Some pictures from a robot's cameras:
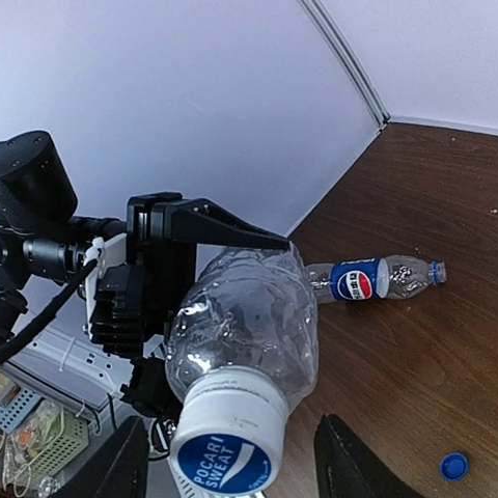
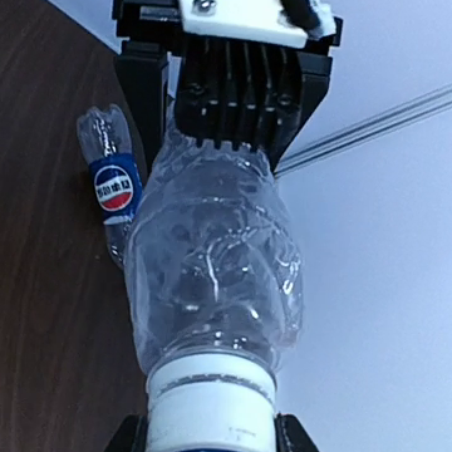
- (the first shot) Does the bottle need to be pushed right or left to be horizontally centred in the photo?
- Left.
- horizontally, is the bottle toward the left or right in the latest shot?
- Left.
